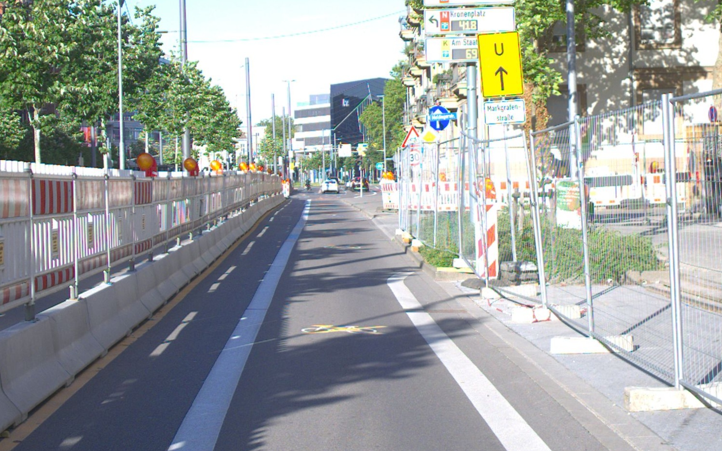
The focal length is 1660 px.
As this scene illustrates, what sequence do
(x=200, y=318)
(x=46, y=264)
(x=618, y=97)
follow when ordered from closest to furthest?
(x=46, y=264)
(x=200, y=318)
(x=618, y=97)

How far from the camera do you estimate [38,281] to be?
1142cm

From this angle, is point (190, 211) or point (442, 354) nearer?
point (442, 354)

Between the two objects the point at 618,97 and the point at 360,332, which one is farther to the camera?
the point at 618,97

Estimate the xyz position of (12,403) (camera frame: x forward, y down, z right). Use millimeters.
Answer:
(10054, 1075, -2111)

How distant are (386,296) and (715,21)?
38.6 m

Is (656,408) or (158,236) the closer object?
(656,408)

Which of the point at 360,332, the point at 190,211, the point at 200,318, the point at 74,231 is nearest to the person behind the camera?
the point at 74,231

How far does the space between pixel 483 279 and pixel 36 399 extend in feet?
47.7

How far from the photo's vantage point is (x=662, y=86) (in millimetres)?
58712

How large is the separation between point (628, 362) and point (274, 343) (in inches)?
143

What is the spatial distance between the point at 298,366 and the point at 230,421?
129 inches

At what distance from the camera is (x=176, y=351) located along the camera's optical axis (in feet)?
50.2

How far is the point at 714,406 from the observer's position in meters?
10.7

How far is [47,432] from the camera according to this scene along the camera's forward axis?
10253mm

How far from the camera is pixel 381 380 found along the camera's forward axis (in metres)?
12.9

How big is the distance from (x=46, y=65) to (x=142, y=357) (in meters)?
16.0

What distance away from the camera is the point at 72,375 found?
12.0m

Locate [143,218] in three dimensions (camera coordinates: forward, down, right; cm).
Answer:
(1810, -7, -237)

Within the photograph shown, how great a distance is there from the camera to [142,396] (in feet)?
39.2

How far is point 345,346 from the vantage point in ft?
52.1

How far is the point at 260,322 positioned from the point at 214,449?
8833 millimetres

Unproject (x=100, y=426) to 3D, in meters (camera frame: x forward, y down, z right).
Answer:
(10.58, 1.28, -1.66)
